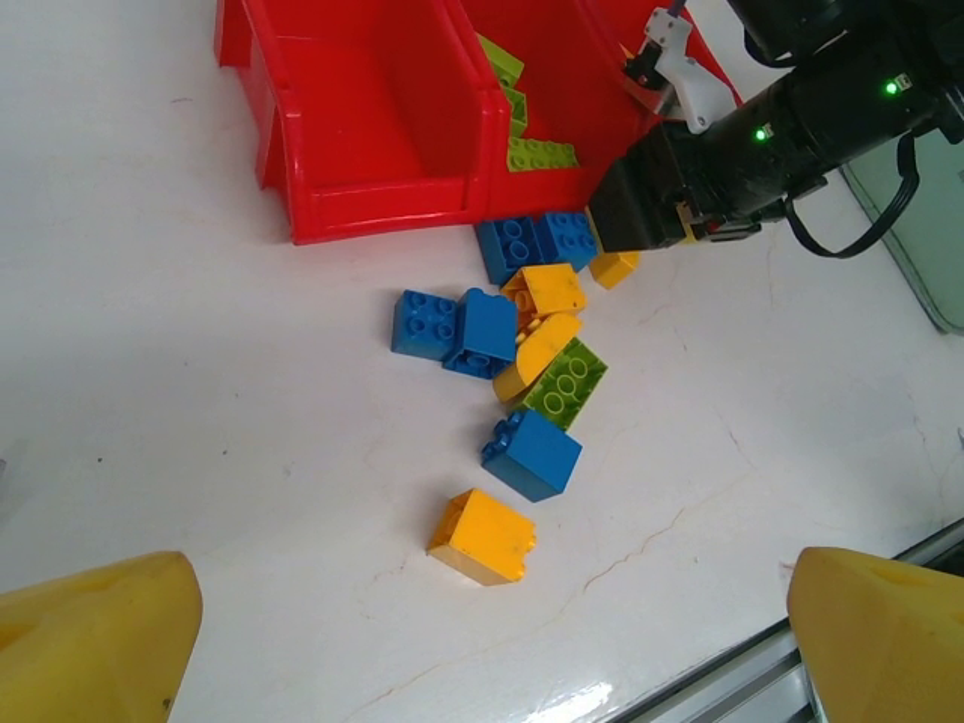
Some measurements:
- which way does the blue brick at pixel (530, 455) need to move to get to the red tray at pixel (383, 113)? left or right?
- Left.
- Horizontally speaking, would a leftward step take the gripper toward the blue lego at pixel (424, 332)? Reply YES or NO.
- YES.
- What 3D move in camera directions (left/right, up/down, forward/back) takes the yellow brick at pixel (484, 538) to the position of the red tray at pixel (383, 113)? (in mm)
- Left by 67 mm, up by 251 mm, forward by 111 mm.
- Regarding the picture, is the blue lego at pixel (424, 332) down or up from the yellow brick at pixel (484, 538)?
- Up.
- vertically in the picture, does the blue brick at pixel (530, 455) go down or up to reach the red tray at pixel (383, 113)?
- Up.
